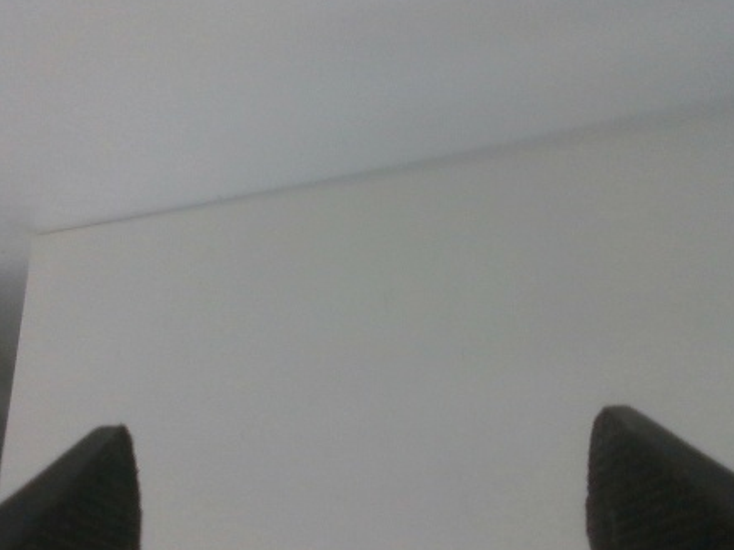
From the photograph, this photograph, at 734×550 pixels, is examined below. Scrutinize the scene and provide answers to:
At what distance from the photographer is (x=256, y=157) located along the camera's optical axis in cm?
59.7

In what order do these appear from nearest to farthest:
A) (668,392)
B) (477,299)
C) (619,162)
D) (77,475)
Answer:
(77,475)
(668,392)
(477,299)
(619,162)

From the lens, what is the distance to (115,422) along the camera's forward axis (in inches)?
21.15

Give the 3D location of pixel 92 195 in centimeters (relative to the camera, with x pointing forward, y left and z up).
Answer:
(60.5, 22.1, 6.4)

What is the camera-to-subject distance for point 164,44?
49.8 cm

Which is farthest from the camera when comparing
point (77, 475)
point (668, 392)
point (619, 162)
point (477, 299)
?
point (619, 162)

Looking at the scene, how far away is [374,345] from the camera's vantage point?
1.774ft

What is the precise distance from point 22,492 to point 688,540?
3.19 inches

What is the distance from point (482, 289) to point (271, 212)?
0.19 m

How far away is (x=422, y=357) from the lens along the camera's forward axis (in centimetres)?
53.0

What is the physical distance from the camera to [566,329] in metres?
0.53

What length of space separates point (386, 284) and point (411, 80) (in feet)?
0.50

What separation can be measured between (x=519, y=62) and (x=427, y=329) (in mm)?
210

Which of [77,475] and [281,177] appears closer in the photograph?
[77,475]

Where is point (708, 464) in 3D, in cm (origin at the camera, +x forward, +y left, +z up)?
(9.8, -4.3, -2.4)

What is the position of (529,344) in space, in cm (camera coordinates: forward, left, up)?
(52.5, -11.2, -4.8)

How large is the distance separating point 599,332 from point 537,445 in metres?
0.09

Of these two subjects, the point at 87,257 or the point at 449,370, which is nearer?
the point at 449,370

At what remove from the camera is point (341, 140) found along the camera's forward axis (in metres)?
0.60

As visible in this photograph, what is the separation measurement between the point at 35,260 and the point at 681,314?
50.5 cm

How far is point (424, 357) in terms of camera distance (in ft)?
1.74

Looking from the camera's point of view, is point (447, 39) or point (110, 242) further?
point (110, 242)

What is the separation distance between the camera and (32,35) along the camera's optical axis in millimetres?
477
